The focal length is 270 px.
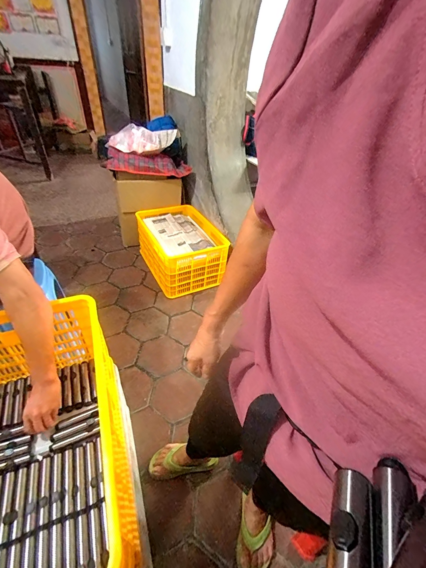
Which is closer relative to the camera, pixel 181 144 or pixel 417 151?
pixel 417 151

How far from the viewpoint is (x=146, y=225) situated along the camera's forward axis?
176.3 centimetres

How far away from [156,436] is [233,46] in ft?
5.97

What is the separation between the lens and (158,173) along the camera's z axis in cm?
170.3

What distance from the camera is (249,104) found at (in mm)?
1723

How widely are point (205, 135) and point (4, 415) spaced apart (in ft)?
5.14

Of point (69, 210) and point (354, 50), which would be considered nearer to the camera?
point (354, 50)

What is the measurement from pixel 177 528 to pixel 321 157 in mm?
1126

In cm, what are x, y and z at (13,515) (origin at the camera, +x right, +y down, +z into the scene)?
(-45.2, 52.4, 61.4)

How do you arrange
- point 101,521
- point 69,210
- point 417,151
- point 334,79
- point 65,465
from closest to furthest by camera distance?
point 417,151 < point 334,79 < point 101,521 < point 65,465 < point 69,210

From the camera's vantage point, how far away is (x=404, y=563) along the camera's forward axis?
14.5 cm

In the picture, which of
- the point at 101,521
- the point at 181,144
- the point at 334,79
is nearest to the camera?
the point at 334,79

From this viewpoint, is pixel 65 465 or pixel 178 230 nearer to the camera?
pixel 65 465

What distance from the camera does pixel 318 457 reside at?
0.878 ft

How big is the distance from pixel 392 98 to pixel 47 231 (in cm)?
238.7

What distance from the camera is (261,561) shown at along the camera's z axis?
0.81 metres

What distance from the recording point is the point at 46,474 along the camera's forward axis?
0.68 metres

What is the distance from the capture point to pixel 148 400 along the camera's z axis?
117.5cm

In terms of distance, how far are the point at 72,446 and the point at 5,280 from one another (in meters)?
0.47

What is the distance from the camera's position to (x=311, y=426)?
0.843 ft

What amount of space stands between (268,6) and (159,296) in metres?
1.57

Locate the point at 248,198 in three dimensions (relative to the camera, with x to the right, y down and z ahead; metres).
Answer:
(0.233, -0.554, 1.754)

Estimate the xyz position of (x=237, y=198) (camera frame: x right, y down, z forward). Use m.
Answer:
(0.155, -0.542, 1.716)
